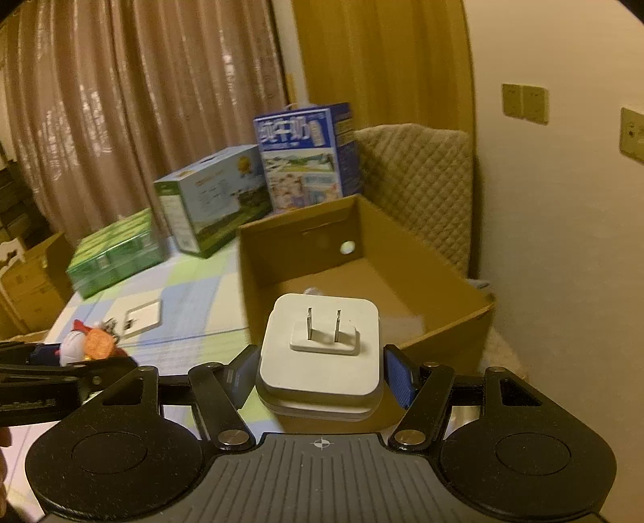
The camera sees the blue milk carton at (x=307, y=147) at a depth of 25.1 in.
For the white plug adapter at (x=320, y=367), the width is 2.0 in.
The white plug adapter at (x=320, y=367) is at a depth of 4.6 in.
